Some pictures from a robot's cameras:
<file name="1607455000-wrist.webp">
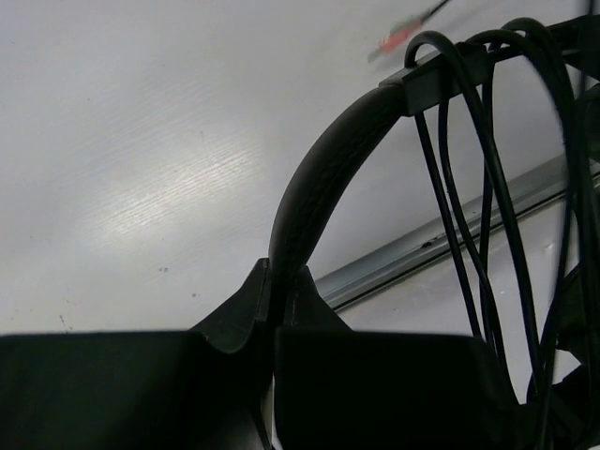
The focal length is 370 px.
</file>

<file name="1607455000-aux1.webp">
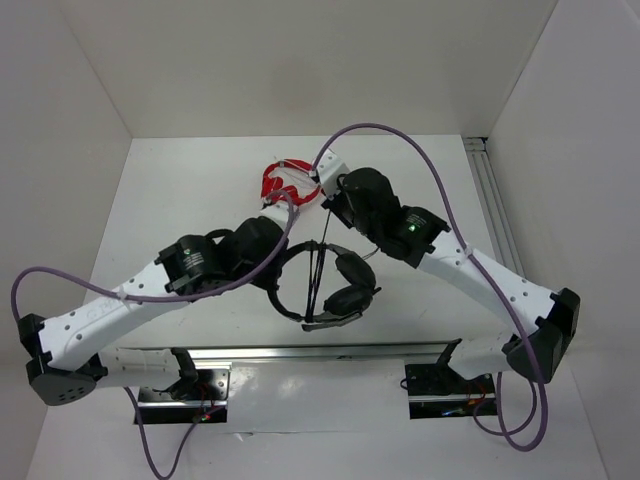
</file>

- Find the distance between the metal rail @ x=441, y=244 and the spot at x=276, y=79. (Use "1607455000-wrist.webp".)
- 9.5in.
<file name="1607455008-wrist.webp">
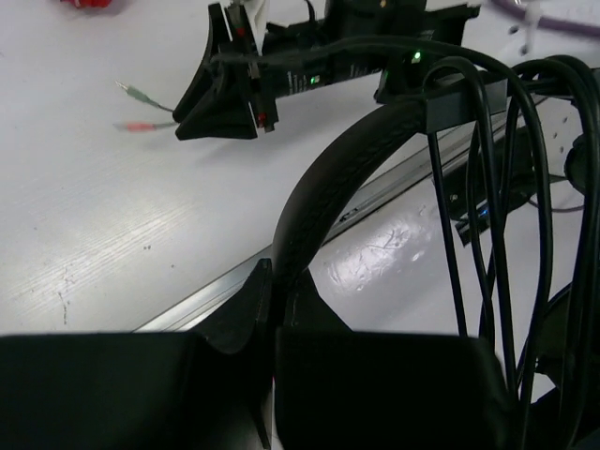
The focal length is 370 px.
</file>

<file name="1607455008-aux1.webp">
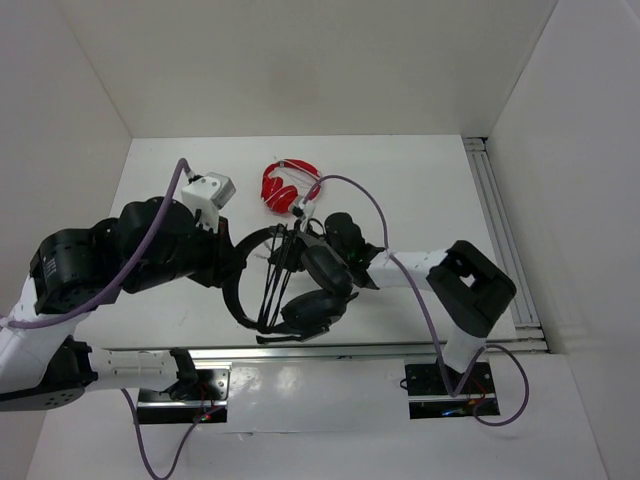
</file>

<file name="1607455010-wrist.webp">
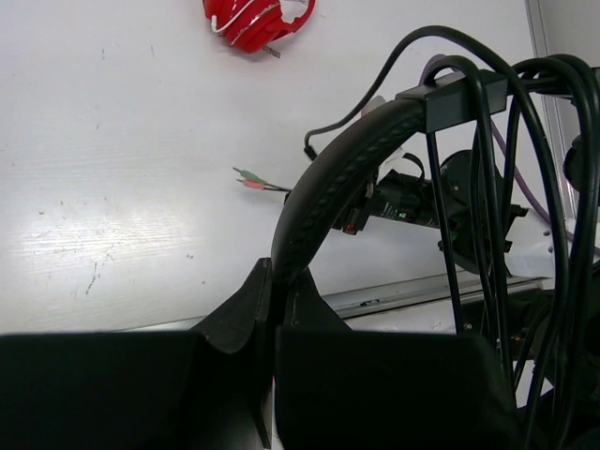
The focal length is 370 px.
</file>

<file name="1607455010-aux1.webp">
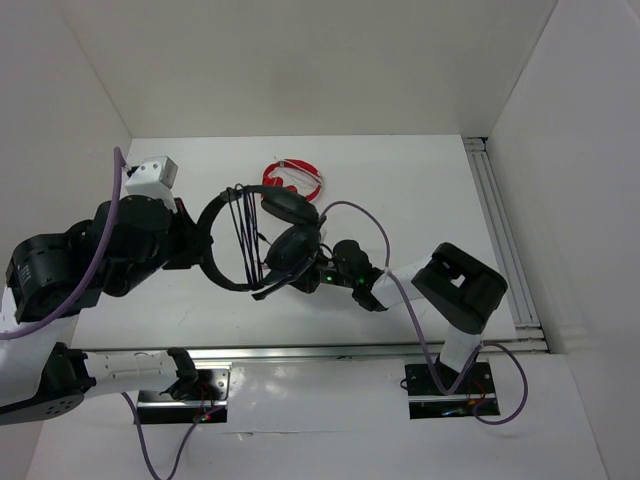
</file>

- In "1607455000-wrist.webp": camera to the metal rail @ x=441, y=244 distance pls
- 15.5in.
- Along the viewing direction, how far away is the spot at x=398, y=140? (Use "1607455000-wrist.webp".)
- 14.7in.
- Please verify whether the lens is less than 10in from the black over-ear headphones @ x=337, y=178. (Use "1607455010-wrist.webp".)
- Yep.
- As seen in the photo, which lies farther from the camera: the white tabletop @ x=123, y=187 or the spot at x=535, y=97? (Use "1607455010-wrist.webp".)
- The spot at x=535, y=97.
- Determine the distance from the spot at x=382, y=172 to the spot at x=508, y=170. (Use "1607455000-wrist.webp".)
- 5.3in.
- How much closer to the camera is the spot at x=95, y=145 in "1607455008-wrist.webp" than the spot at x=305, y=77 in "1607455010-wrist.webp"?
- 4.5in.
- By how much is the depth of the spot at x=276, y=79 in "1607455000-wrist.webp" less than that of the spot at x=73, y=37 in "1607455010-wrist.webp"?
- 5.2in.
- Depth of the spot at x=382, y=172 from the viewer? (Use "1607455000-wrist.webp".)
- 14.8in.
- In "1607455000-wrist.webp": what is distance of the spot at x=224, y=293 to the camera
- 15.1in.
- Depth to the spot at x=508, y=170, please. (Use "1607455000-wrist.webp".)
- 15.2in.
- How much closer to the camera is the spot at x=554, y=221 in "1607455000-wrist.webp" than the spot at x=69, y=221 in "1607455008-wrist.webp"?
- 2.7in.
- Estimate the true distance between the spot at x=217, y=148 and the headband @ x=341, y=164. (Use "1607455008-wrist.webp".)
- 17.2in.
